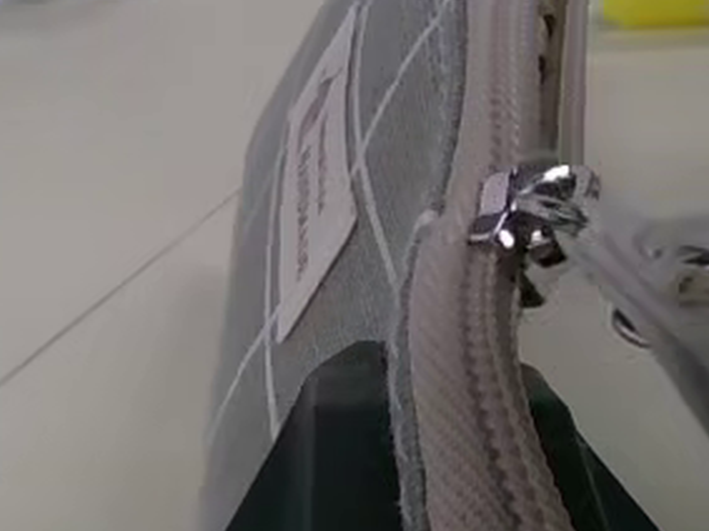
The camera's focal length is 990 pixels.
Input: the depth at the flat grey grid-lined fabric pouch at (x=382, y=136)?
Output: approximately 0.130 m
Input: How far is pixel (x=419, y=294) located from the flat grey grid-lined fabric pouch at (x=382, y=136)?
Output: approximately 0.056 m
Input: From pixel (x=422, y=83), how far is pixel (x=369, y=244)?
Output: approximately 0.021 m
Input: Next: pixel (x=419, y=294) or pixel (x=422, y=83), which is closer to the camera?
Output: pixel (x=419, y=294)
Input: Where along the depth axis is pixel (x=382, y=3), counting from the camera?
Output: approximately 0.147 m
Input: I'm trying to figure out if pixel (x=129, y=334) or pixel (x=369, y=244) is closer to the camera. Which?
Output: pixel (x=369, y=244)
Input: How far is pixel (x=497, y=412) from where the picture was taken?
Output: approximately 0.068 m
Input: How far off is pixel (x=359, y=241) from whoever took this picture?
Output: approximately 0.128 m
